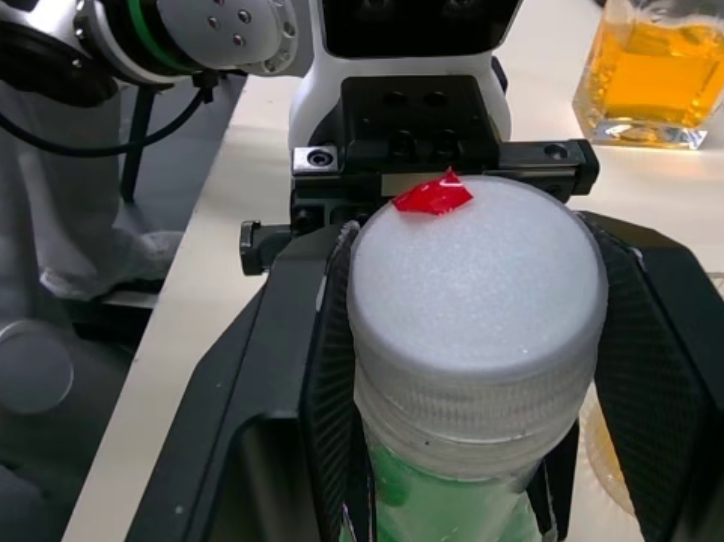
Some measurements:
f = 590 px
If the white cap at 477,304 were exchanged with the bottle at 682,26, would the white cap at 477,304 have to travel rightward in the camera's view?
Yes.
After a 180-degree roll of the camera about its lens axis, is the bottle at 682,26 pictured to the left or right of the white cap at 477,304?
Left.
